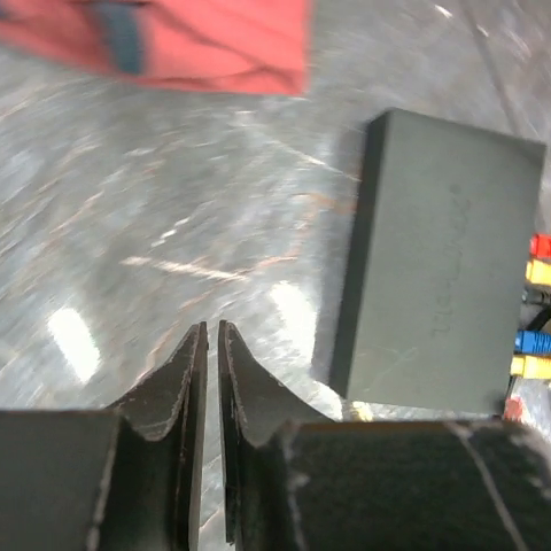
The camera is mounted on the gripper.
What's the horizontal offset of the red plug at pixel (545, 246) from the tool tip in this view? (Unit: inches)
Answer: Right 8.0 in
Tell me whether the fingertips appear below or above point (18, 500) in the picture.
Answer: Above
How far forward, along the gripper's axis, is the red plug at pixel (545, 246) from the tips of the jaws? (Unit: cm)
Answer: About 10.7 cm
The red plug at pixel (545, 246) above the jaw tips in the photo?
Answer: Yes
